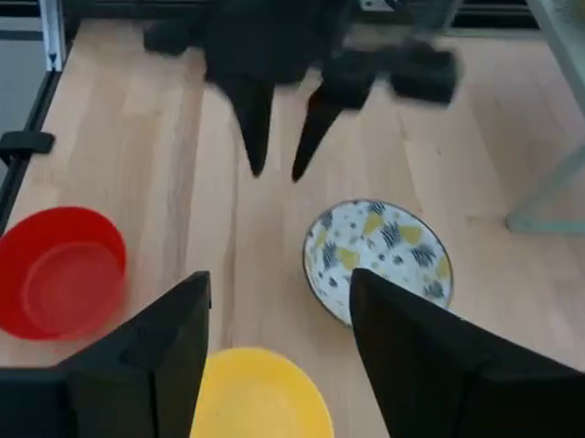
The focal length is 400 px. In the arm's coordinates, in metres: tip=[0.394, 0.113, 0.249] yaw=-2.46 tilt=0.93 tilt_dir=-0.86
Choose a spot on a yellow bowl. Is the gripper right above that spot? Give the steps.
Yellow bowl: pixel (258, 398)
Where the gripper would land: (262, 408)
Offset right in the image ≈ -0.003 m
Offset up in the image ≈ 0.008 m
Image right, in the arm's axes = (cos(yaw), sin(yaw)) = (cos(-2.46), sin(-2.46)) = (-0.777, -0.630)
Image up, in the arm's axes = (-sin(yaw), cos(yaw)) = (0.630, -0.777)
Move = offset right × image right + offset up × image up = -0.003 × (-0.777, -0.630) + 0.008 × (0.630, -0.777) = (0.007, -0.004) m
Goal = tip + move = (0.394, 0.113) + (0.007, -0.004) = (0.401, 0.109) m
Length of the move = √(0.007² + (-0.004)²) = 0.008 m
Lined up (within 0.02 m)? 0.008 < 0.02, so yes
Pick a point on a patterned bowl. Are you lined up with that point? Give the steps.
Patterned bowl: pixel (367, 235)
Where the gripper would land: (262, 408)
Offset right in the image ≈ 0.102 m
Offset up in the image ≈ 0.146 m
Image right, in the arm's axes = (cos(yaw), sin(yaw)) = (cos(-2.46), sin(-2.46)) = (-0.777, -0.630)
Image up, in the arm's axes = (-sin(yaw), cos(yaw)) = (0.630, -0.777)
Move = offset right × image right + offset up × image up = 0.102 × (-0.777, -0.630) + 0.146 × (0.630, -0.777) = (0.013, -0.178) m
Goal = tip + move = (0.394, 0.113) + (0.013, -0.178) = (0.407, -0.065) m
Length of the move = √(0.013² + (-0.178)²) = 0.178 m
Lined up (within 0.02 m)? 0.178 ≥ 0.02, so no
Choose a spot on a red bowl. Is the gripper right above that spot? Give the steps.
Red bowl: pixel (52, 283)
Where the gripper would land: (262, 408)
Offset right in the image ≈ -0.192 m
Offset up in the image ≈ 0.105 m
Image right, in the arm's axes = (cos(yaw), sin(yaw)) = (cos(-2.46), sin(-2.46)) = (-0.777, -0.630)
Image up, in the arm's axes = (-sin(yaw), cos(yaw)) = (0.630, -0.777)
Move = offset right × image right + offset up × image up = -0.192 × (-0.777, -0.630) + 0.105 × (0.630, -0.777) = (0.215, 0.039) m
Goal = tip + move = (0.394, 0.113) + (0.215, 0.039) = (0.609, 0.152) m
Length of the move = √(0.215² + 0.039²) = 0.219 m
Lined up (within 0.02 m)? 0.219 ≥ 0.02, so no
